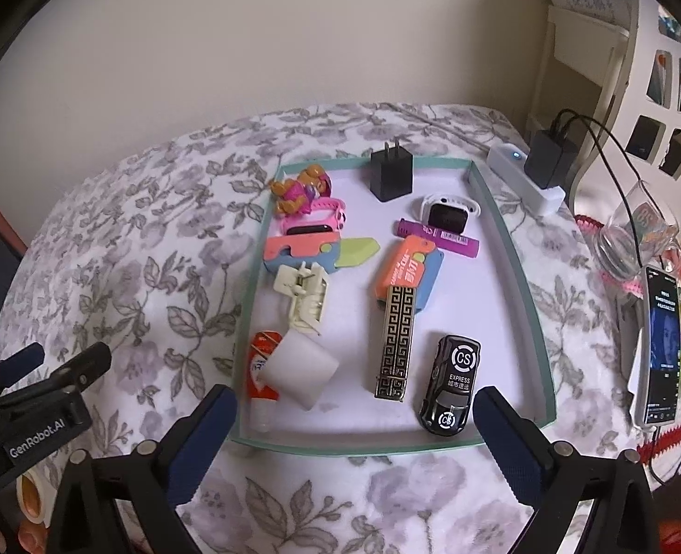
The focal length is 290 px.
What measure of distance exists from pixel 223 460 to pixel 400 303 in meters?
0.182

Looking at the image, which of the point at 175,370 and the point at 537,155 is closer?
the point at 175,370

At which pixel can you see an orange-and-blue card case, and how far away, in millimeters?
(409, 272), 224 millimeters

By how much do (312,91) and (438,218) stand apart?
39.9 centimetres

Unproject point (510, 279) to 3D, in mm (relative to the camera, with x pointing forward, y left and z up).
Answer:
(226, -153, 1)

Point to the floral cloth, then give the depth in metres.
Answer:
(151,272), 0.297 metres

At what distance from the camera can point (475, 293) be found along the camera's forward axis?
23.2cm

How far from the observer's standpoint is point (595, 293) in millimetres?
216

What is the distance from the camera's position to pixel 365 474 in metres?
0.164

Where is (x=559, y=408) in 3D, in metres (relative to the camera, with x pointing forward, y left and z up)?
(0.165, -0.180, -0.104)

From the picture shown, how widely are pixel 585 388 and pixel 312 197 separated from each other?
1.035 feet

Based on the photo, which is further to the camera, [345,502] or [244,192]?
[244,192]

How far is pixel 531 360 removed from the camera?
183 millimetres

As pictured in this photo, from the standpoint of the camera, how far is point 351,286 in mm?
249

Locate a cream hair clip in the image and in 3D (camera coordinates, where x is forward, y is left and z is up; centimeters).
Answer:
(303, 293), at (20.2, 2.6, -1.2)

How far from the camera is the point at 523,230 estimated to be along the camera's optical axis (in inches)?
10.61

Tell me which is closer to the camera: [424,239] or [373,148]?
[424,239]

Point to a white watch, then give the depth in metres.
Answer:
(447, 212), 0.253 metres

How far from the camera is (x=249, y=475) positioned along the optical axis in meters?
0.169

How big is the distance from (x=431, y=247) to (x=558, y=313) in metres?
0.142

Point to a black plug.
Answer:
[391, 172]

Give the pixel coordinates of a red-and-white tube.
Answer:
(257, 363)

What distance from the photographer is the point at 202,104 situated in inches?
18.87
